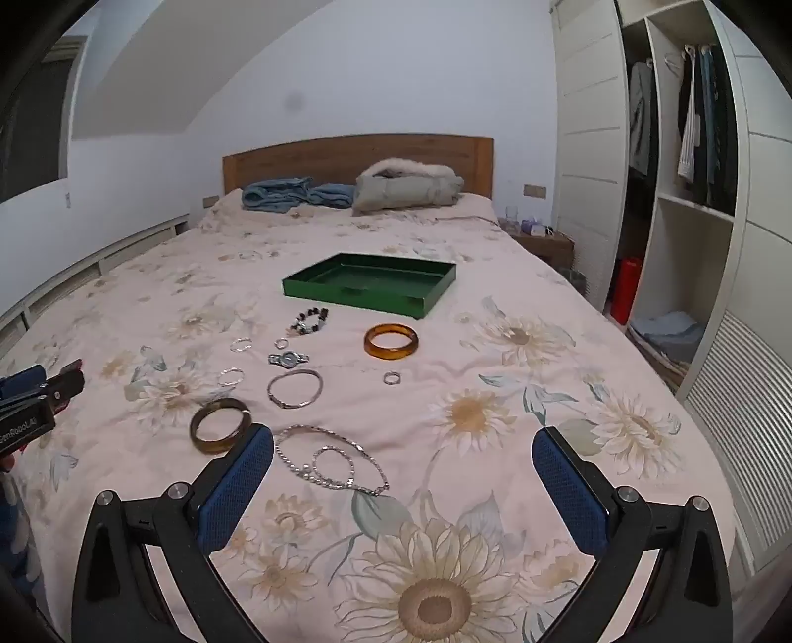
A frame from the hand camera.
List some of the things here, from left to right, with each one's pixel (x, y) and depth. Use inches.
1. dark brown bangle: [223, 445]; 10.1 in
2. folded blue cloth: [279, 196]; 58.7 in
3. silver necklace: [310, 473]; 9.6 in
4. gray pillow: [372, 193]; 53.5 in
5. amber bangle: [387, 354]; 15.5 in
6. silver ring: [391, 378]; 14.1 in
7. green tray: [410, 287]; 23.9 in
8. red cylinder: [628, 277]; 47.0 in

